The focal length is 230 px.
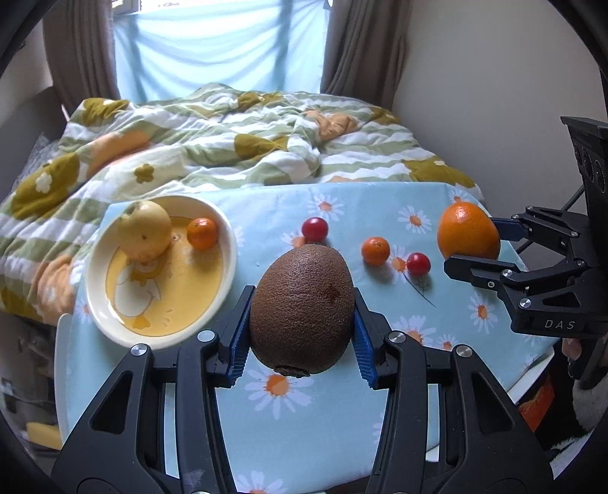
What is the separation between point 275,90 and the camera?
1.29 m

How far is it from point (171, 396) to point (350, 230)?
0.974ft

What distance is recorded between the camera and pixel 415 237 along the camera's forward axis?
0.32m

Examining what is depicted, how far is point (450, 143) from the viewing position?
0.86 metres

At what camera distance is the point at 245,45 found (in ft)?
3.33

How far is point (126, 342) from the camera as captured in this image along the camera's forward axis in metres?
0.15

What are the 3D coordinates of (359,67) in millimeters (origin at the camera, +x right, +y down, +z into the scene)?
(338, -986, 1113)

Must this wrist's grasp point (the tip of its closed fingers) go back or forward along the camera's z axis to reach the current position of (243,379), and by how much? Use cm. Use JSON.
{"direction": "forward", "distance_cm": 5.6}

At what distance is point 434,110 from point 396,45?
48.1 centimetres

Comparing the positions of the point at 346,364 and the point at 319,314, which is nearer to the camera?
the point at 319,314

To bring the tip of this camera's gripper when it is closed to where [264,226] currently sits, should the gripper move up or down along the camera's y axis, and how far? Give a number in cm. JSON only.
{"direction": "up", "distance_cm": 4.3}

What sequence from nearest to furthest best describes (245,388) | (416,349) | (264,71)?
(416,349)
(245,388)
(264,71)

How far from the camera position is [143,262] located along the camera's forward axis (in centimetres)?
23.8

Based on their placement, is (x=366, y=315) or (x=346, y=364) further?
(x=346, y=364)

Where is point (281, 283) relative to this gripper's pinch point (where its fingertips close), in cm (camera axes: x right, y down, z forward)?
(-0.9, -1.3, -3.4)

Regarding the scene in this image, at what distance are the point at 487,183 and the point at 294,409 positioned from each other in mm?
983

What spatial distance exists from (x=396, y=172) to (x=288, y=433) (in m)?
0.68

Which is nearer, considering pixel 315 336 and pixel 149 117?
pixel 315 336

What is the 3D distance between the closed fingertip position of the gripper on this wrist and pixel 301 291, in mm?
39

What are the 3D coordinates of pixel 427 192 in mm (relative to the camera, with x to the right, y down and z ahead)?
(236, -75, 394)

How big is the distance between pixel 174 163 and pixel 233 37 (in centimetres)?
98.7

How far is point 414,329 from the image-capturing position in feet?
0.76

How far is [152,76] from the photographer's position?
97.3 centimetres

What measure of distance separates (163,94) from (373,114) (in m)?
1.25

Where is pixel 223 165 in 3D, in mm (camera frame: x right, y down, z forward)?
(-240, -205, 667)

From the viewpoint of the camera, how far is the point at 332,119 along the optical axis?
34.79 inches

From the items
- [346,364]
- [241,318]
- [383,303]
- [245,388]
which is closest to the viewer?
[241,318]
